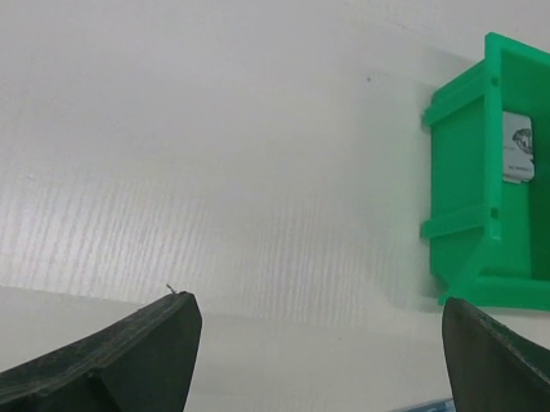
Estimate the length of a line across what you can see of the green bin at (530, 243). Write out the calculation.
Actual size: about 18.2 cm
Opposite edges: (521, 306), (524, 45)
Size in pixels = sqrt((524 - 521)^2 + (306 - 45)^2) = 261 px
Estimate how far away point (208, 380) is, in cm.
30.3
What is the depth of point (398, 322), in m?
0.362
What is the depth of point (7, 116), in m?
0.278
